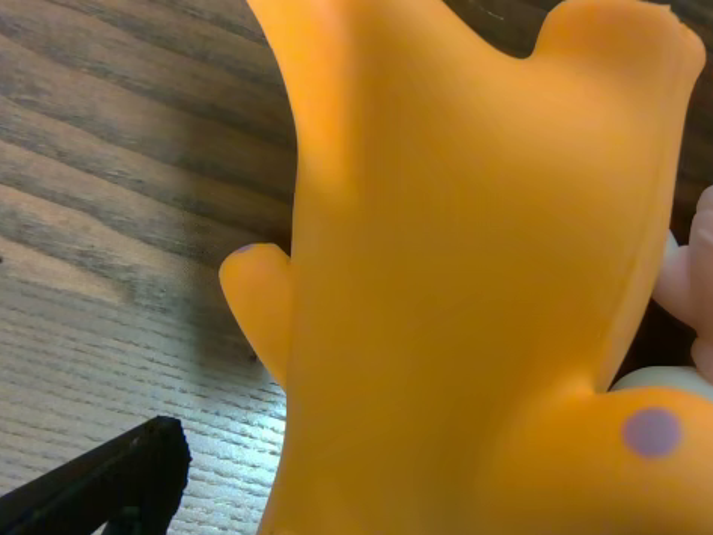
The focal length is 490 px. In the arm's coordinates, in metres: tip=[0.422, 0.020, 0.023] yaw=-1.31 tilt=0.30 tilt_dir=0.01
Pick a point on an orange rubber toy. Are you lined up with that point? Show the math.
Orange rubber toy: at (439, 323)
Going straight down, the gripper lands at: (405, 445)
Offset right in the image ≈ 0.004 m
Offset up in the image ≈ 0.029 m
Image right, in the arm's axes = (cos(yaw), sin(yaw)) = (cos(-1.31), sin(-1.31)) = (0.258, -0.966)
Image up, in the arm's axes = (-sin(yaw), cos(yaw)) = (0.966, 0.258)
Move = offset right × image right + offset up × image up = 0.004 × (0.258, -0.966) + 0.029 × (0.966, 0.258) = (0.029, 0.004) m
Goal = tip + move = (0.422, 0.020) + (0.029, 0.004) = (0.451, 0.024) m
Length of the move = √(0.029² + 0.004²) = 0.029 m
Lined up (within 0.02 m)? 0.029 ≥ 0.02, so no
